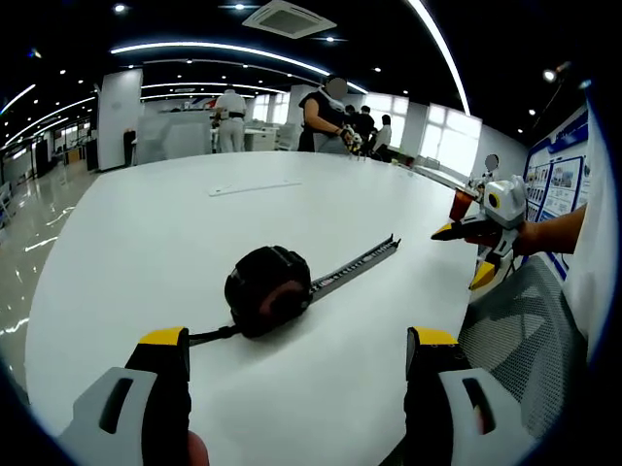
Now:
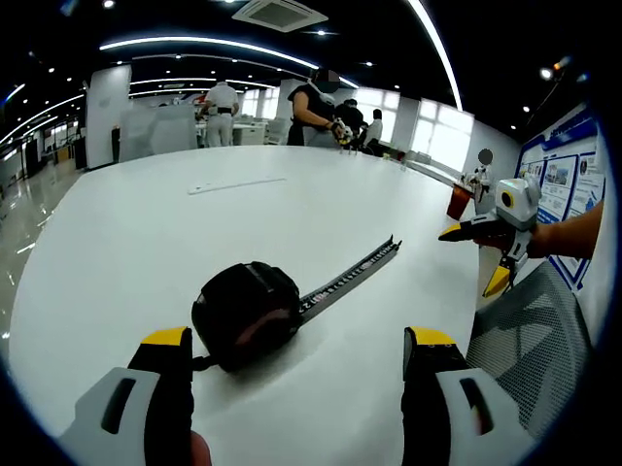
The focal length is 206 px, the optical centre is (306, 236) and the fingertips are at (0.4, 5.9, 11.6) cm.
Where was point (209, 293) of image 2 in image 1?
[241, 268]
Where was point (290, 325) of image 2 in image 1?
[302, 299]
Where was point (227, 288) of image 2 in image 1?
[255, 264]
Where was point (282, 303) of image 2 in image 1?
[297, 276]
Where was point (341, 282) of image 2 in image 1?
[345, 271]
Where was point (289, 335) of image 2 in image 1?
[300, 310]
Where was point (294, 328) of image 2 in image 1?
[305, 303]
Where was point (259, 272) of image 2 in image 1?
[280, 252]
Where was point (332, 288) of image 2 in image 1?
[337, 276]
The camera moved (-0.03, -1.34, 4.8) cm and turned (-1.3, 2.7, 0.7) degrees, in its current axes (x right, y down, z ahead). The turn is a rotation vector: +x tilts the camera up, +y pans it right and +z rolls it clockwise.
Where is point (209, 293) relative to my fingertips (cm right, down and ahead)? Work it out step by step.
In image 1: (241, 268)
Lens distortion: too large to triangulate
Estimated depth ≈ 12.2 cm
Right of the camera ≈ -6.5 cm
Down from the camera ≈ 3.8 cm
Offset = (right, down, depth) − fingertips = (-6.5, 3.8, 12.2) − (0.4, 5.9, 11.6) = (-6.9, -2.1, 0.6) cm
Between the fingers? no
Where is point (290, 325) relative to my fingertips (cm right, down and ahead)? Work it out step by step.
In image 1: (302, 299)
Lens distortion: too large to triangulate
Estimated depth ≈ 16.3 cm
Right of the camera ≈ -1.4 cm
Down from the camera ≈ 7.6 cm
Offset = (right, down, depth) − fingertips = (-1.4, 7.6, 16.3) − (0.4, 5.9, 11.6) = (-1.8, 1.7, 4.7) cm
Between the fingers? no
